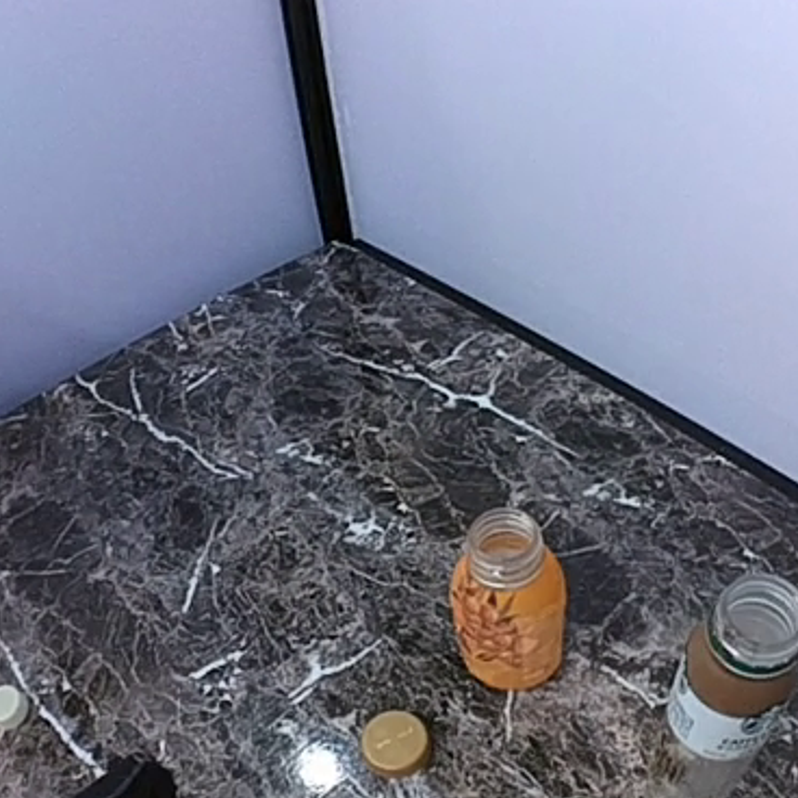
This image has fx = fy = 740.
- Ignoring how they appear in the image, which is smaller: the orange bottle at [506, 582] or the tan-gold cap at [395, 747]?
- the tan-gold cap
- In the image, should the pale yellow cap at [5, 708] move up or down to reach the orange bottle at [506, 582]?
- up
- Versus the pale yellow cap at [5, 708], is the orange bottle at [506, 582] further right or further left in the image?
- right
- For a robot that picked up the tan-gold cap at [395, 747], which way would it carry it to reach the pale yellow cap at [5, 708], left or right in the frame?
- left
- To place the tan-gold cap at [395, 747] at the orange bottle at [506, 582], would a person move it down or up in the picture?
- up
